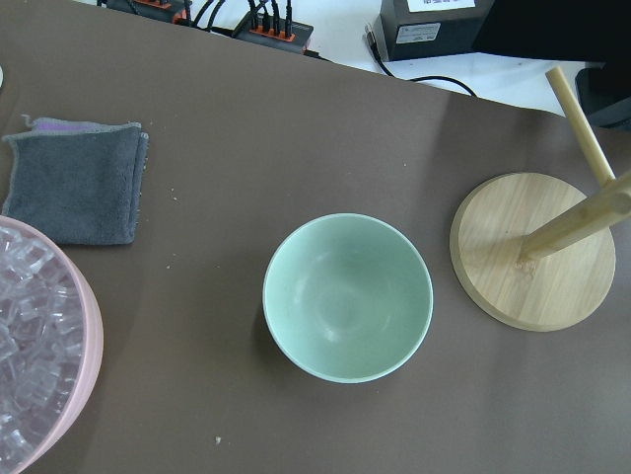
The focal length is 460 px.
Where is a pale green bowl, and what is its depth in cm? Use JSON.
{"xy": [347, 286], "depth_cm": 40.6}
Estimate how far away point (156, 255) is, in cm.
42.8
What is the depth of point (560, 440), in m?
0.384
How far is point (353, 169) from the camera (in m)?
0.452
